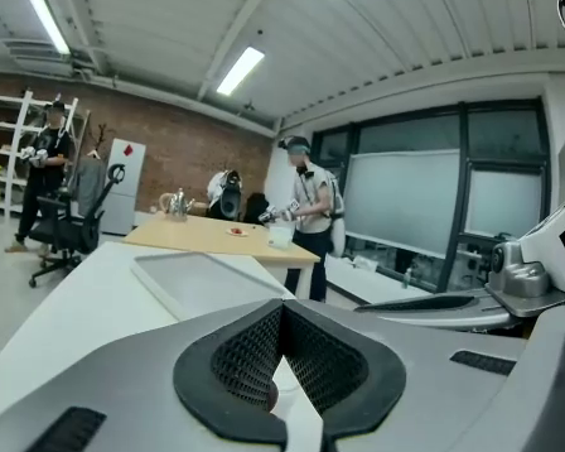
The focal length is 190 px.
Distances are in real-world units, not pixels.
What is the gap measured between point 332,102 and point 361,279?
8.776 feet

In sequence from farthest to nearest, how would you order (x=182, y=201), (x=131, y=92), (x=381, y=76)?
(x=131, y=92) > (x=381, y=76) > (x=182, y=201)

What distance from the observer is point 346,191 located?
2.92m

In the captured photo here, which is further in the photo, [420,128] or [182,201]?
[420,128]

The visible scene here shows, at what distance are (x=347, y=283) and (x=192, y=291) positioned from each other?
230.5cm

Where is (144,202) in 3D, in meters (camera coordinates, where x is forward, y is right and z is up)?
(3.060, -2.572, 0.392)

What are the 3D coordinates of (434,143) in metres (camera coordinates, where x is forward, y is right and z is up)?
(1.899, 1.929, 0.998)

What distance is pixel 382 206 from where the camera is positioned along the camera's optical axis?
2.42 meters

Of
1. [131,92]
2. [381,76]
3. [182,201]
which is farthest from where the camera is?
[131,92]

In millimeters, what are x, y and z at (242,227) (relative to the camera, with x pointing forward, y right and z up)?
(1597, -337, -18)

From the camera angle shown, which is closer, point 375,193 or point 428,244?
point 428,244

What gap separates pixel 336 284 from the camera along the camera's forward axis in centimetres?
253.0

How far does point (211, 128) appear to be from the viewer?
135.02 inches

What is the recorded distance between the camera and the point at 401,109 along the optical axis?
6.845ft

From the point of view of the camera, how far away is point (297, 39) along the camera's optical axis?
156.1 centimetres

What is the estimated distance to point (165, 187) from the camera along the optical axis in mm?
3217

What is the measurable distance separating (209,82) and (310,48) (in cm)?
167.5

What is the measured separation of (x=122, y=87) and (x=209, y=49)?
71.80 inches

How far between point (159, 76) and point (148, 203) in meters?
2.38

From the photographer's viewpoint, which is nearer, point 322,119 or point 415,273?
point 415,273

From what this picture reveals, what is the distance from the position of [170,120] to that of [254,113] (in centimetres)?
175.4

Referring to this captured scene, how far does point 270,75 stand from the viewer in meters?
2.32

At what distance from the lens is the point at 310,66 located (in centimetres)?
198.8
